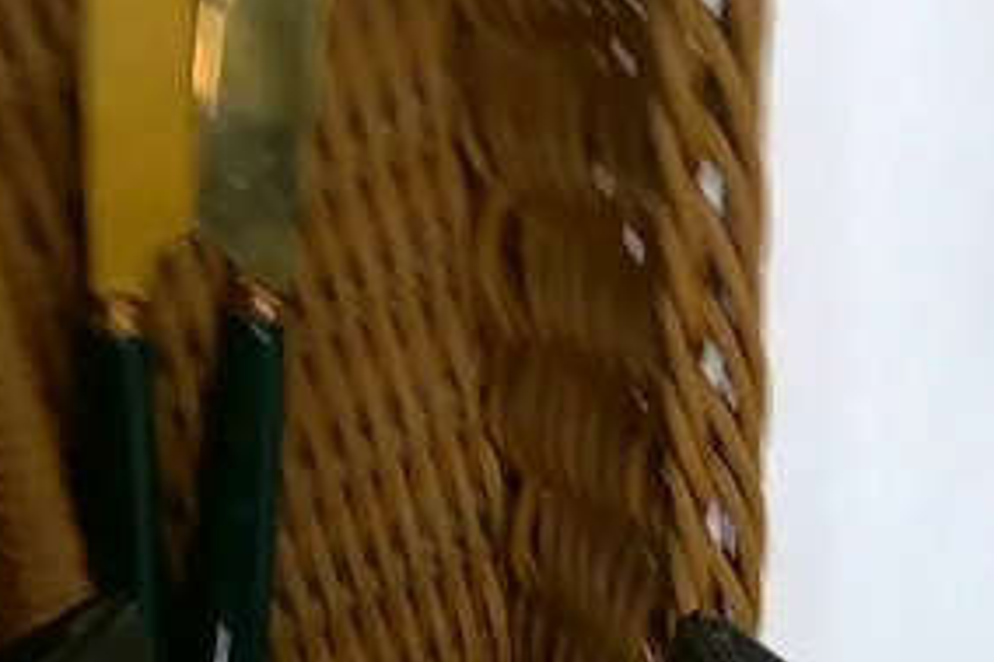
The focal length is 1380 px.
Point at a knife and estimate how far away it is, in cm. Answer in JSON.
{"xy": [145, 99], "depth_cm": 18.7}
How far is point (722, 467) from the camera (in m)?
0.21
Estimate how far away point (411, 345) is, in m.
0.23
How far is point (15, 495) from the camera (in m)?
0.15
